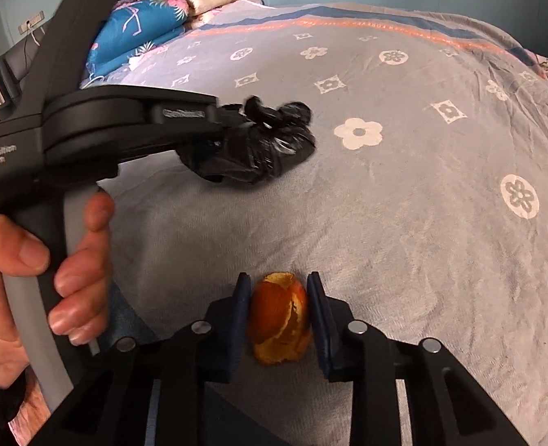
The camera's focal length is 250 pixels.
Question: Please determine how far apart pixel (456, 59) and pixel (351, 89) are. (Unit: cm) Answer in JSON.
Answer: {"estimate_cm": 21.9}

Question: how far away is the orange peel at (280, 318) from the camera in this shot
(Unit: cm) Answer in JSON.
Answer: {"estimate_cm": 10.5}

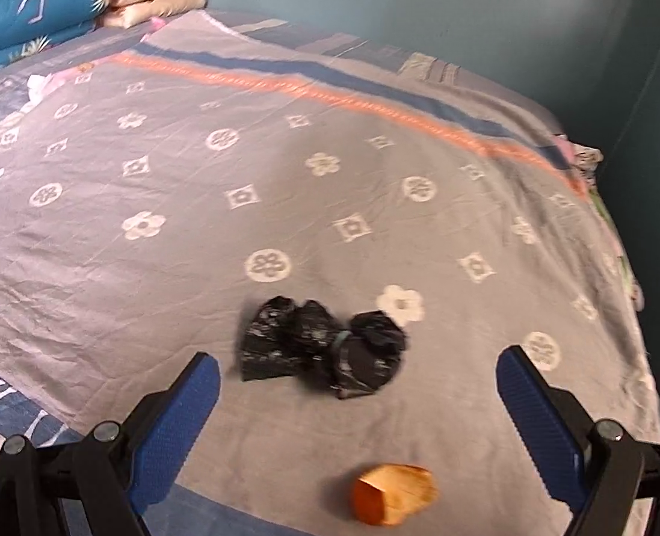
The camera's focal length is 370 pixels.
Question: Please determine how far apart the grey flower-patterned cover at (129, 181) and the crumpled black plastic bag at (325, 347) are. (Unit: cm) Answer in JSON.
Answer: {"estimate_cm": 32.1}

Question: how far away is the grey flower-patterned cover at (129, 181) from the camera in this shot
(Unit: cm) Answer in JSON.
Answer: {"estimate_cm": 40.2}

